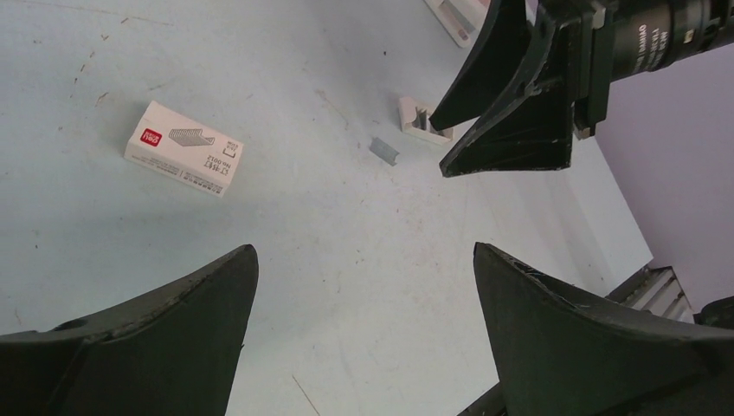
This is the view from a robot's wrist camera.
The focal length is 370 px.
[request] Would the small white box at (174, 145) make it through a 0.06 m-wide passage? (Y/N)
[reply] Y
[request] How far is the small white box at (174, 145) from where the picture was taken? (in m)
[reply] 0.201 m, roughly.
